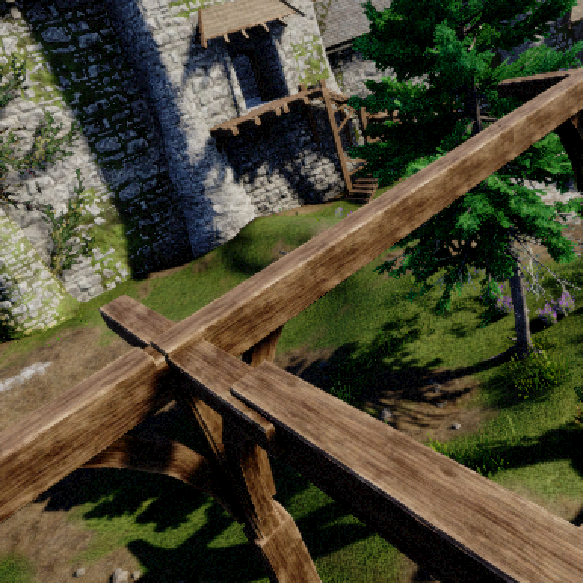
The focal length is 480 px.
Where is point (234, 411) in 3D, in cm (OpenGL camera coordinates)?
(-27, -58, -234)

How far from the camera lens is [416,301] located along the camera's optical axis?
49.4 feet

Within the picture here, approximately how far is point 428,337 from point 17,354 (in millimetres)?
17020

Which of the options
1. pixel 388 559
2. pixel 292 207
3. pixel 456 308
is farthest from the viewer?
pixel 292 207

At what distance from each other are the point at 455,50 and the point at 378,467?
24.9 feet

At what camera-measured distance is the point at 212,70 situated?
905 inches

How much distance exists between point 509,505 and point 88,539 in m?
12.2

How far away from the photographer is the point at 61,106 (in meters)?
22.0

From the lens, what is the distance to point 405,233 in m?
4.06

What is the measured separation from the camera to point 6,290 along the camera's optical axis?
21.3 meters

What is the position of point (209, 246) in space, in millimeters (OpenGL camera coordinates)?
(-4228, 2315, -24898)

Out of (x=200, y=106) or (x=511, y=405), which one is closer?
(x=511, y=405)

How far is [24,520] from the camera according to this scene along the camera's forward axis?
12406 millimetres

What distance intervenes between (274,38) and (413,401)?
67.4ft

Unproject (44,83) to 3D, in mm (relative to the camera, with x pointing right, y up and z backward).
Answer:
(-11011, 9286, -21444)

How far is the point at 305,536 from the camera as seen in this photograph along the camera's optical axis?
30.6 ft

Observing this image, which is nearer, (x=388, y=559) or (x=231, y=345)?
(x=231, y=345)

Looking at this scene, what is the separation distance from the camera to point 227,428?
9.50 ft

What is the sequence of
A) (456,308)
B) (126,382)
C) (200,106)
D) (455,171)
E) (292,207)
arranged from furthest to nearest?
(292,207) → (200,106) → (456,308) → (455,171) → (126,382)

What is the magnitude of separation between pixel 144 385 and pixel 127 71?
80.5 ft

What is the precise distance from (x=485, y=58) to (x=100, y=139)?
20.2 metres

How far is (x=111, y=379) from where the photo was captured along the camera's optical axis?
2.82 metres

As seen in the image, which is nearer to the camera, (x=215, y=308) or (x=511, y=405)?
(x=215, y=308)
